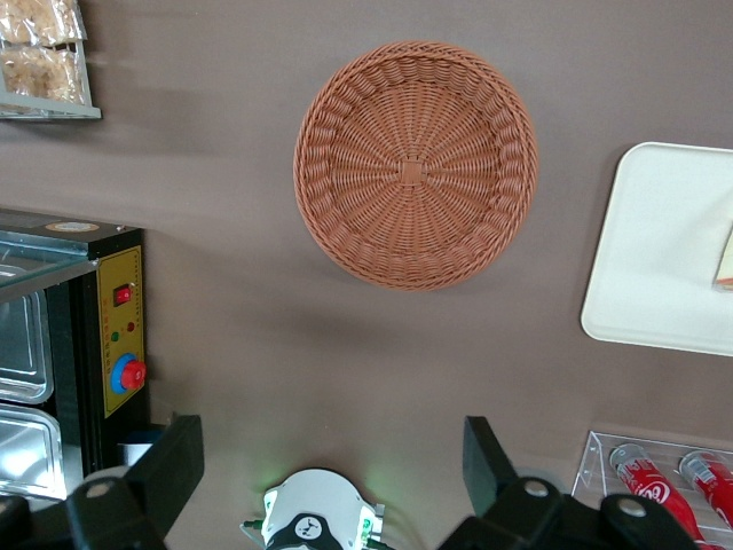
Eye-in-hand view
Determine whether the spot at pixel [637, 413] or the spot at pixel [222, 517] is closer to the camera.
The spot at pixel [637, 413]
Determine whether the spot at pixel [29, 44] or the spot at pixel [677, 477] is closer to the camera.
The spot at pixel [29, 44]
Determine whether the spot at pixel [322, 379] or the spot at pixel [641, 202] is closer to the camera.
The spot at pixel [641, 202]
